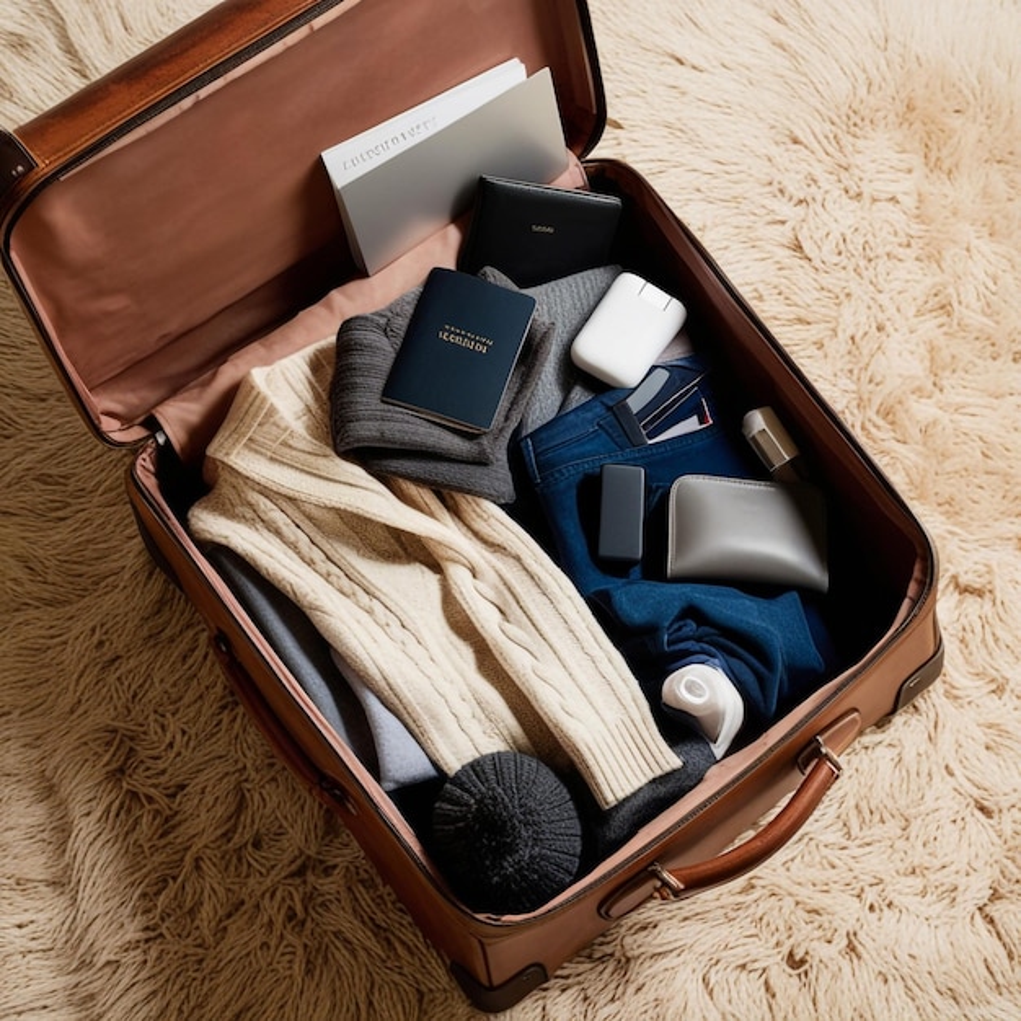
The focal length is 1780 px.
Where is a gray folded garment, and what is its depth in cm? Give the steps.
Location: (444, 442)
Opposite edges: (333, 446), (617, 273)
Size in the image = sqrt((617 - 333)^2 + (446 - 273)^2) = 333 px
Actual size: about 27.9 cm
Distance from the camera = focal length * actual size / size in the image = 1780 * 27.9 / 333 = 149.1 cm
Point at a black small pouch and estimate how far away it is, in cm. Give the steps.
Location: (539, 230)
Opposite edges: (468, 232), (615, 229)
Size in the image = sqrt((615 - 468)^2 + (232 - 229)^2) = 147 px
Actual size: about 13.2 cm
Distance from the camera = focal length * actual size / size in the image = 1780 * 13.2 / 147 = 159.8 cm
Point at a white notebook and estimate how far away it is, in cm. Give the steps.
Location: (450, 170)
Opposite edges: (349, 232), (555, 108)
Size in the image = sqrt((555 - 349)^2 + (232 - 108)^2) = 240 px
Actual size: about 21.1 cm
Distance from the camera = focal length * actual size / size in the image = 1780 * 21.1 / 240 = 156.5 cm
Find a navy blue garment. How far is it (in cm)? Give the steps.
Location: (641, 591)
Opposite edges: (586, 402), (772, 718)
Size in the image = sqrt((772 - 586)^2 + (718 - 402)^2) = 367 px
Actual size: about 31.6 cm
Distance from the camera = focal length * actual size / size in the image = 1780 * 31.6 / 367 = 153.3 cm
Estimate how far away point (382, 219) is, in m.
1.56
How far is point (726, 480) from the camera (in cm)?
154.5
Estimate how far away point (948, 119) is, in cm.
187.8
